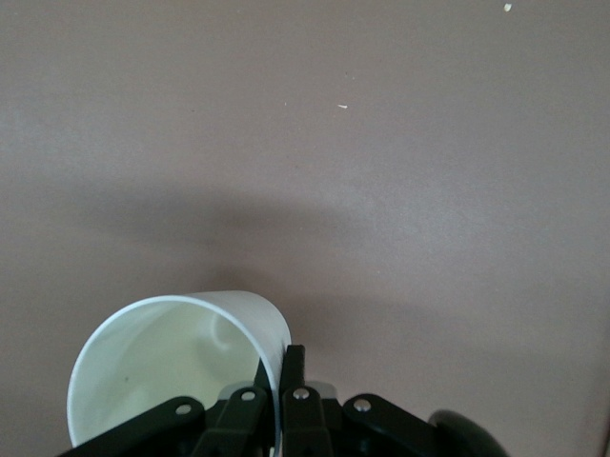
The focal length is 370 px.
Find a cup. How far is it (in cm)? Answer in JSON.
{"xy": [168, 347], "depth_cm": 19.0}
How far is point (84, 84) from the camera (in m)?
0.255
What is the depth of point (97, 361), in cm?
14.8
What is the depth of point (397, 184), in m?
0.248
